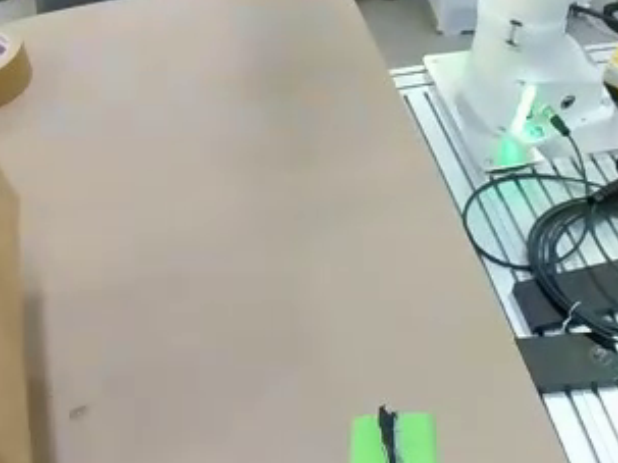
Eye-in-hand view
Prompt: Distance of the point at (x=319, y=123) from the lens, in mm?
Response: The point at (x=319, y=123) sits about 753 mm away.

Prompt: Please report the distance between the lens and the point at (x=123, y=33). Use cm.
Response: 87.0 cm, roughly.

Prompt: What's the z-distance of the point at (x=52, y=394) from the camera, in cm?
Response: The camera is 55.8 cm from the point at (x=52, y=394).

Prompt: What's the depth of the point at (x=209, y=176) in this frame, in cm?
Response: Estimated at 70.8 cm.

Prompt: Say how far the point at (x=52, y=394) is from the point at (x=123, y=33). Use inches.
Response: Roughly 19.2 in in a straight line.

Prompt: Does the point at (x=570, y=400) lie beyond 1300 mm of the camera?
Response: No

